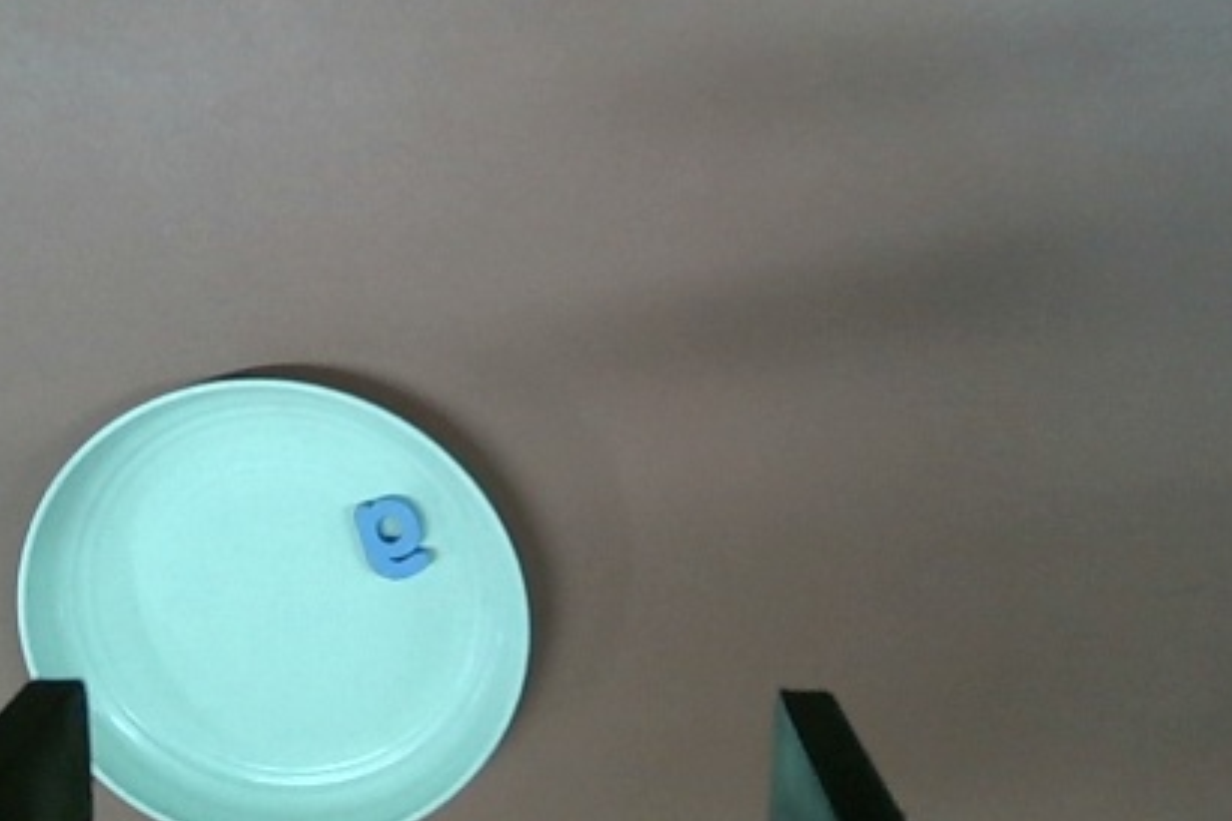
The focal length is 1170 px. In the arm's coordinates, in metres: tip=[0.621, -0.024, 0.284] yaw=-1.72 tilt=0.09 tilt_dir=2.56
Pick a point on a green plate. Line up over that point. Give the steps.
Green plate: pixel (184, 717)
Spot straight below the gripper: (509, 344)
Gap right in the image ≈ -0.137 m
Gap up in the image ≈ -0.157 m
Image right, in the arm's axes = (cos(yaw), sin(yaw)) = (cos(-1.72), sin(-1.72)) = (-0.149, -0.989)
Image up, in the arm's axes = (-sin(yaw), cos(yaw)) = (0.989, -0.149)
Move = gap right × image right + gap up × image up = -0.137 × (-0.149, -0.989) + (-0.157) × (0.989, -0.149) = (-0.135, 0.159) m
New position = tip + move = (0.621, -0.024) + (-0.135, 0.159) = (0.486, 0.135) m
Distance to move = √((-0.135)² + 0.159²) = 0.209 m
Already lined up (within 0.02 m)? 0.209 ≥ 0.02, so no
